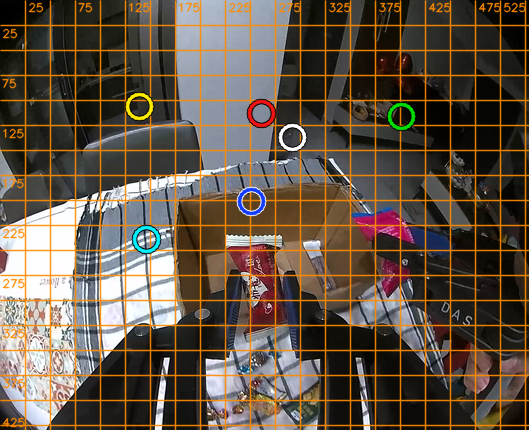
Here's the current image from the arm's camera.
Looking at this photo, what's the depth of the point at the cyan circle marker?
About 35.9 cm.
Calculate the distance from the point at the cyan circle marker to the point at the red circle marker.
About 110.6 cm.
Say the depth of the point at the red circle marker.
About 115.3 cm.
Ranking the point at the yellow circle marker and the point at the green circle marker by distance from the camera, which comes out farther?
The point at the green circle marker.
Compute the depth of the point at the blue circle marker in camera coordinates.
About 26.2 cm.
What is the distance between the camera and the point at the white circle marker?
About 201.6 cm.
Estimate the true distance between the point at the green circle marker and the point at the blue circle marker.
About 291.5 cm.
